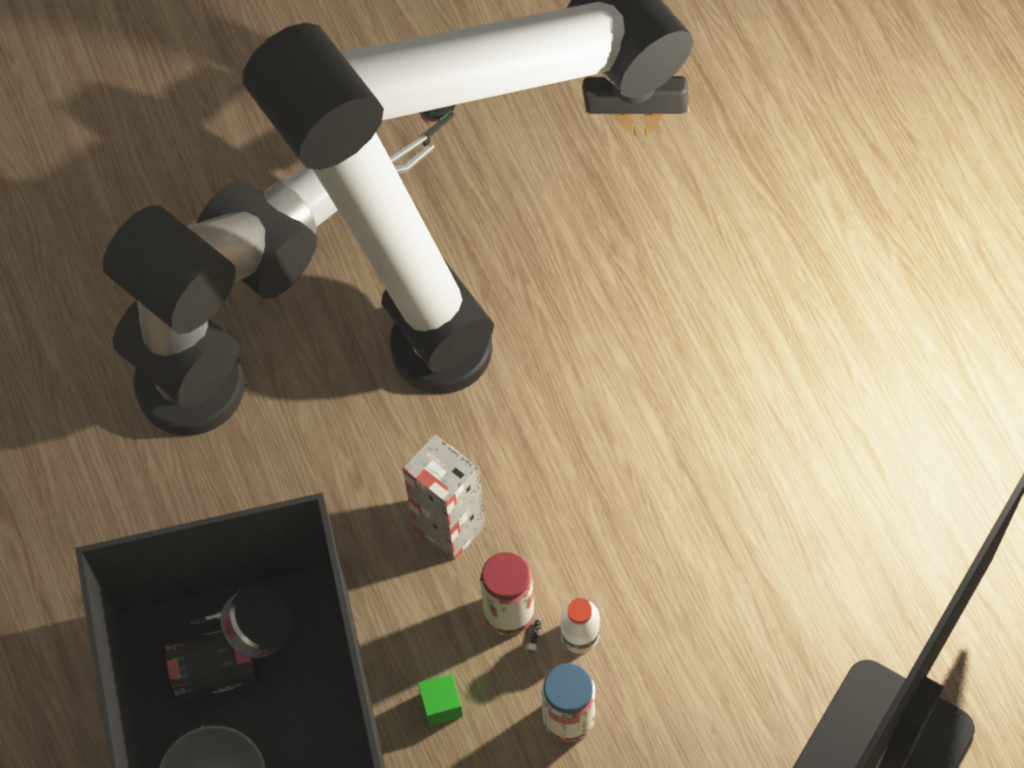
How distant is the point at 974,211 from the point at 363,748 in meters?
1.110

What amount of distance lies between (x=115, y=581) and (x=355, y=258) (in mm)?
584

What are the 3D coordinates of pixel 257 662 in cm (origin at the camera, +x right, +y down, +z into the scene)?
(-31.6, 34.6, 276.1)

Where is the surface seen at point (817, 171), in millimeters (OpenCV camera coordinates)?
(424, -295, 3080)

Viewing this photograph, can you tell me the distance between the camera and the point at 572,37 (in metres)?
2.448

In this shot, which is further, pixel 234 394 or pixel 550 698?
pixel 234 394

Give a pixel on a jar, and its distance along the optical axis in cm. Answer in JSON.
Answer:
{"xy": [568, 702], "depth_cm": 263.3}

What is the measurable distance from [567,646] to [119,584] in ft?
1.844

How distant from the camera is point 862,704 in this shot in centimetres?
274.2

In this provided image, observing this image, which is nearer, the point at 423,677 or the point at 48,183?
the point at 423,677

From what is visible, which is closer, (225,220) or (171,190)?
(225,220)

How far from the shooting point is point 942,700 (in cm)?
274.1

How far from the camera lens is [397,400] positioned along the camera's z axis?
2948 millimetres

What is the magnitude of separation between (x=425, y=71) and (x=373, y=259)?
0.350 m

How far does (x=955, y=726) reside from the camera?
8.946 ft

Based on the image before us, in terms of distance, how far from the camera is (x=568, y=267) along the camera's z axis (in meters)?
3.027

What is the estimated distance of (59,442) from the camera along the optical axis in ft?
9.632

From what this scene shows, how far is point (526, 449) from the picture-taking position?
2.913 meters
